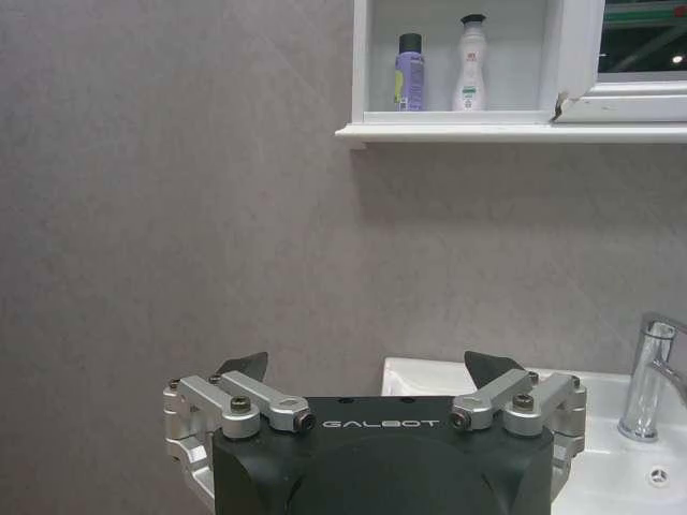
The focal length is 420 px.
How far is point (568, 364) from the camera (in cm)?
71.6
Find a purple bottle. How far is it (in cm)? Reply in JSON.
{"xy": [409, 97], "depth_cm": 63.6}
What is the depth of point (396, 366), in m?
0.746
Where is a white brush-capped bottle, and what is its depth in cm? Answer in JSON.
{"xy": [470, 93], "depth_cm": 63.5}
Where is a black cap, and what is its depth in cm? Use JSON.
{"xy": [409, 42], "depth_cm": 63.1}
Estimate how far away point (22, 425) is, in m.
0.943
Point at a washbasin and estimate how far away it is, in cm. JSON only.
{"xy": [624, 476], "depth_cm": 60.3}
